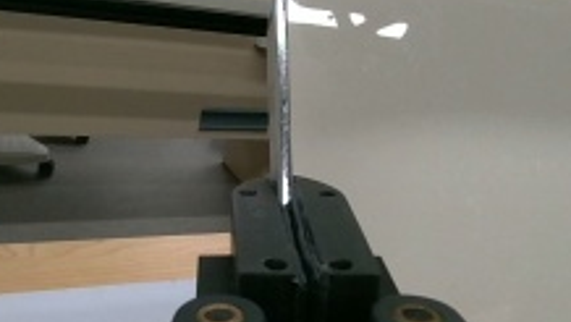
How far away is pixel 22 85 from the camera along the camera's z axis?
1246mm

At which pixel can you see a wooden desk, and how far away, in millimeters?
[61,48], 1250 millimeters

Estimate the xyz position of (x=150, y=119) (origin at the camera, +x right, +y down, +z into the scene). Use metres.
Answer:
(-0.346, -0.106, 1.423)

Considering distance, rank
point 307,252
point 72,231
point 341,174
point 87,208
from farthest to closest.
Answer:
point 87,208, point 72,231, point 341,174, point 307,252

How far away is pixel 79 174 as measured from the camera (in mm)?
1882

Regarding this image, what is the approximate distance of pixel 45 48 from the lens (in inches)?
48.65

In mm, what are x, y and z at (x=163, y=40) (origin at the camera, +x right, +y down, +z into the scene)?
(-295, -289, 1354)

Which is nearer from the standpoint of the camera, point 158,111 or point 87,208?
point 158,111

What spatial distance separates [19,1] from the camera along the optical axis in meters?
0.893

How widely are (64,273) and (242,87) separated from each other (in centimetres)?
112.1

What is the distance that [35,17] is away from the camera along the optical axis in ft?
3.933

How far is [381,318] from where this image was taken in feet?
0.233

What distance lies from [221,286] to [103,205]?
172.9 cm

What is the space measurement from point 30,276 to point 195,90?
1079 mm

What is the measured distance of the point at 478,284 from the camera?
0.166 meters

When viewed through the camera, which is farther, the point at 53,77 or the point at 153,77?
the point at 153,77

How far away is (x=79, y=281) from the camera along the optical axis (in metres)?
0.410

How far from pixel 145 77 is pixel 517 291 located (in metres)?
1.291
